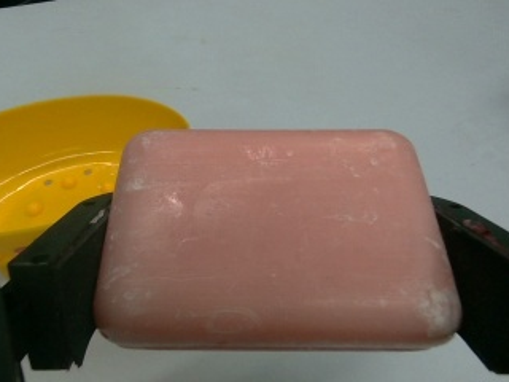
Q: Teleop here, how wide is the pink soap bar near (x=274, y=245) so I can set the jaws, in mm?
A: About 47 mm
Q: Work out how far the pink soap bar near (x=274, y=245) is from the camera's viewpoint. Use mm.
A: About 70 mm
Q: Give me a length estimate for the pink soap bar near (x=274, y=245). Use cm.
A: About 7.0 cm
